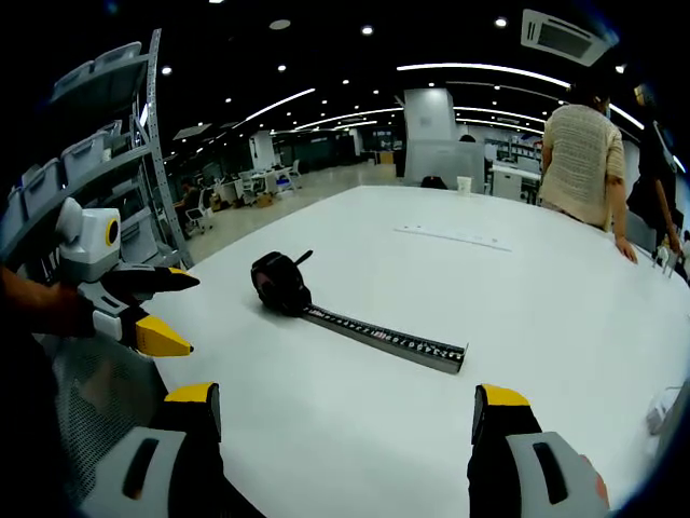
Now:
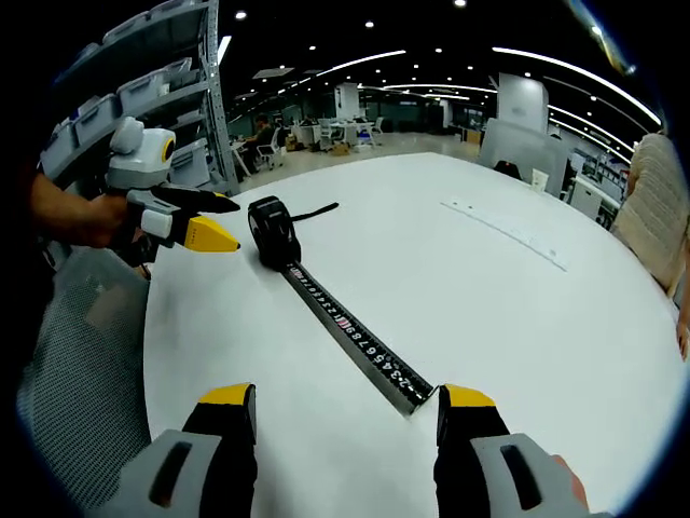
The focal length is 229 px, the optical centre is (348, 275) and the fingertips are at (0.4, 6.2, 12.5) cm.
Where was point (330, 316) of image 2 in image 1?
[368, 336]
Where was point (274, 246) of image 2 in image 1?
[287, 295]
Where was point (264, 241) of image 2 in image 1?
[277, 293]
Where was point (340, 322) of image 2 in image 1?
[377, 336]
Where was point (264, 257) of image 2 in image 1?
[279, 308]
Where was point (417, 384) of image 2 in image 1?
[454, 350]
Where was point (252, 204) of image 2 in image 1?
[259, 262]
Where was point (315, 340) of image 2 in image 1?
[364, 356]
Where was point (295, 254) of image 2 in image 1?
[307, 298]
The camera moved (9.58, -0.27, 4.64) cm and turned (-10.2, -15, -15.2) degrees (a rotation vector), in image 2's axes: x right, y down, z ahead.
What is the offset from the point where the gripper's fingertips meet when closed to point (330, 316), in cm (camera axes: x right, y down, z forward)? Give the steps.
In image 1: (368, 336)
Lens distortion: small
Corrected for the turn = (368, 336) rotated by (10.2, 15, 15.2) degrees = (417, 307)
Parallax in x = 417 - 330 = 87 px
Pixels from centre = 417 - 348 = 69 px
Depth = (focal length * move right - pixels from centre * move ahead) / parallax = (229 * 9.58 - 69 * 4.64) / 87 = (2193.82 - 320.16) / 87 = 1873.66 / 87 = 21.5 cm
Right of the camera ≈ -1.7 cm
Down from the camera ≈ 4.0 cm
Offset = (right, down, depth) - fingertips = (-1.7, 4.0, 21.5) - (0.4, 6.2, 12.5) = (-2.1, -2.2, 9.0) cm
If I closed now, would that point be between the fingertips? no
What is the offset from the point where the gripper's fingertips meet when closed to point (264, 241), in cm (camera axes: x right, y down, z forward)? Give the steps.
In image 1: (277, 293)
Lens distortion: small
Corrected for the turn = (277, 293) rotated by (10.2, 15, 15.2) degrees = (341, 242)
Parallax in x = 341 - 264 = 77 px
Pixels from centre = 341 - 348 = -7 px
Depth = (focal length * move right - pixels from centre * move ahead) / parallax = (229 * 9.58 - (-7) * 4.64) / 77 = (2193.82 - (-32.48)) / 77 = 2226.3 / 77 = 28.9 cm
Right of the camera ≈ -11.1 cm
Down from the camera ≈ -4.5 cm
Offset = (right, down, depth) - fingertips = (-11.1, -4.5, 28.9) - (0.4, 6.2, 12.5) = (-11.5, -10.7, 16.4) cm
If I closed now, would that point be between the fingertips? no
